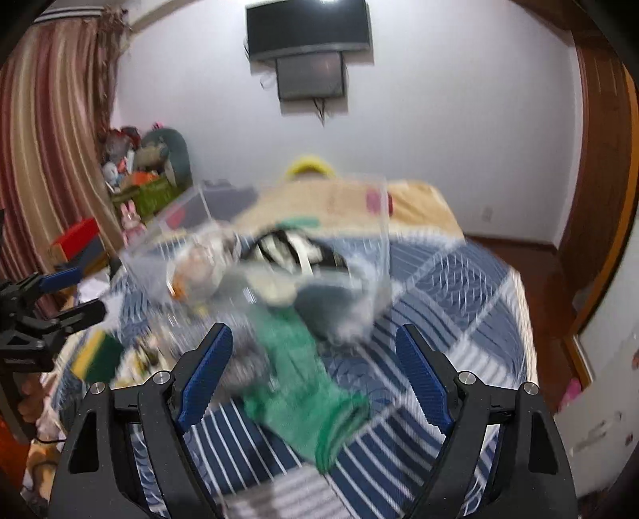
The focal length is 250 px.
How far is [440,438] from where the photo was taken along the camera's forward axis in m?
0.12

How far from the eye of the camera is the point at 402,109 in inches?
47.56

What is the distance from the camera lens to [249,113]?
1.36m

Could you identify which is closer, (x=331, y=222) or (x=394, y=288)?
(x=394, y=288)

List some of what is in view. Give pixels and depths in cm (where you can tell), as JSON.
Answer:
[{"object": "bedspread", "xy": [459, 303], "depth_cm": 19.3}, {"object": "television", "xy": [307, 28]}, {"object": "green cloth", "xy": [303, 383], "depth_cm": 15.8}]

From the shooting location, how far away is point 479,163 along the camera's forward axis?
50.15 inches

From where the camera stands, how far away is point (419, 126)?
4.082 ft

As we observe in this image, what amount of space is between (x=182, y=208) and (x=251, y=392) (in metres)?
0.24

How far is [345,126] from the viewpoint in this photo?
4.397ft

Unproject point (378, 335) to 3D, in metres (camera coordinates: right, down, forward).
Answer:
(0.052, 0.056, 0.189)

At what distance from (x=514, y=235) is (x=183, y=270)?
2.20m

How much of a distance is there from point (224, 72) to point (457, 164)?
1.67m

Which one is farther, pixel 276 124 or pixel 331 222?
pixel 276 124

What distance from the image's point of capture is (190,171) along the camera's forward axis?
1625mm

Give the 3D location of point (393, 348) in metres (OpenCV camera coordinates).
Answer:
(0.063, 0.065, 0.179)

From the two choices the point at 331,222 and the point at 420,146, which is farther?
the point at 420,146

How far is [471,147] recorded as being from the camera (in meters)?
1.23

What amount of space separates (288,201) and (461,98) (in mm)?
1548
